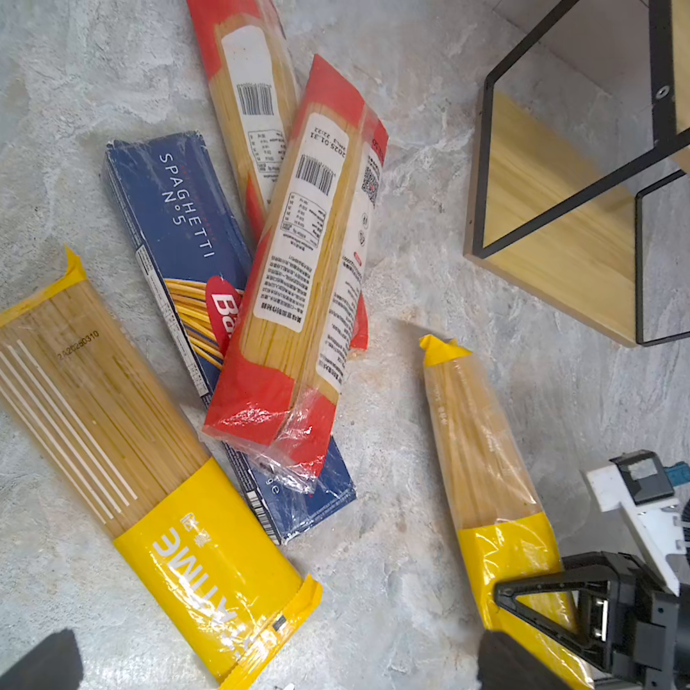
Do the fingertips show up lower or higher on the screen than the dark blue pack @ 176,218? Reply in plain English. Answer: The fingertips are lower in the camera image.
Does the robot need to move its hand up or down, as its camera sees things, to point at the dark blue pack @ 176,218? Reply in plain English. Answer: Up, as the camera sees it.
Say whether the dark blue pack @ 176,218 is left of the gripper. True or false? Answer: True.
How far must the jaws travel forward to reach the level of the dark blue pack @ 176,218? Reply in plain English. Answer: About 9.3in, forward only.
